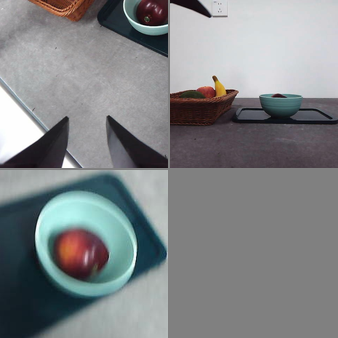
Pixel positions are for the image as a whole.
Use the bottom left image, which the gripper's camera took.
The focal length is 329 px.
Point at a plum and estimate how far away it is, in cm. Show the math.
Location: (80, 254)
Endpoints: (63, 231), (94, 271)
Apparent size = √((94 - 63)² + (271 - 231)²) = 51 px
Real size ≈ 6.0 cm
Depth = focal length × real size / apparent size = 329 × 6.0 / 51 = 38.7 cm
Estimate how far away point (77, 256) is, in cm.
37.7
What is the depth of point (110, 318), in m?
0.419
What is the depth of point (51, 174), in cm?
46.9
